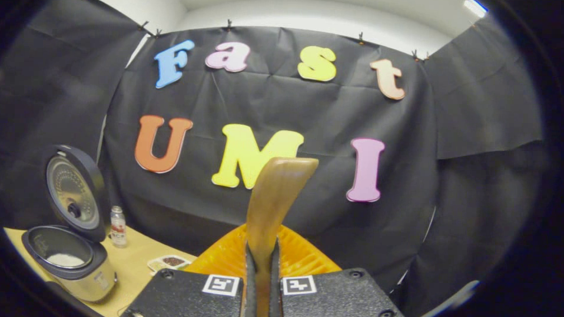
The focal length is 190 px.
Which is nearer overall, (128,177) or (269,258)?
(269,258)

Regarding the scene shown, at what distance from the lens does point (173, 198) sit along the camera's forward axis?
29.97 inches

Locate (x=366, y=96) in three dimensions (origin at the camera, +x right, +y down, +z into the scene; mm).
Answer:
(441, -351, 854)

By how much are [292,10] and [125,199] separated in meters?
2.056

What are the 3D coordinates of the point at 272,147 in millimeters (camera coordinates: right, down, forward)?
(-42, -53, 839)

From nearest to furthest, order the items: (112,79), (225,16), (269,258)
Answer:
(269,258) < (112,79) < (225,16)

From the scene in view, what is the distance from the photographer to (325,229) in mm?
774

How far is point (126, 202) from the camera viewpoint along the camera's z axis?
28.06 inches

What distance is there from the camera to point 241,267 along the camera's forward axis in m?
0.075

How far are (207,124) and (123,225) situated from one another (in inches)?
25.50

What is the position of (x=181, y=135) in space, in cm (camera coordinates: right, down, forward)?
(-48.2, -12.3, 81.8)

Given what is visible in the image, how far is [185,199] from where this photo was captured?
2.523ft

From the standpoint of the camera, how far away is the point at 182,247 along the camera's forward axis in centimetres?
72.6

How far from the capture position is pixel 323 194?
2.608 ft

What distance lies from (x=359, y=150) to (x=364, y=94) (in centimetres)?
33.4

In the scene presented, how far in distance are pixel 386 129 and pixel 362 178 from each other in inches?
11.98

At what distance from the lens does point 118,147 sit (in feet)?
2.384

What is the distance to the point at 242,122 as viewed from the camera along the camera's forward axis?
859mm

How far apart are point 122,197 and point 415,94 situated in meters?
1.753

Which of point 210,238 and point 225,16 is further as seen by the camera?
point 225,16

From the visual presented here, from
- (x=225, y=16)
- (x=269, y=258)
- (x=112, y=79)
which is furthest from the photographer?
(x=225, y=16)

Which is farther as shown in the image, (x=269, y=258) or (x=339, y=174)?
(x=339, y=174)

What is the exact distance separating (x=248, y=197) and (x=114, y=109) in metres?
0.951
